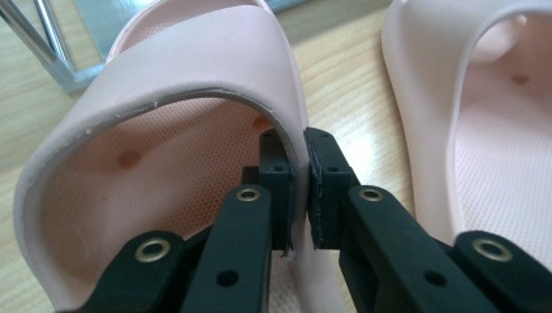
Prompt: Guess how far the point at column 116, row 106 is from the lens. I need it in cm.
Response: 8.0cm

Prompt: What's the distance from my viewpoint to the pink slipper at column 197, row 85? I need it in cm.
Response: 8.3cm

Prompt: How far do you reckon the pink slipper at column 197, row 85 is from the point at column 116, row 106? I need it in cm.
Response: 2.3cm

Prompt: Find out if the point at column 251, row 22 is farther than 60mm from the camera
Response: Yes

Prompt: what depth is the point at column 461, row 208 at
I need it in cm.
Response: 13.7cm

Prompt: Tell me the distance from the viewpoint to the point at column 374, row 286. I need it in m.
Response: 0.068m

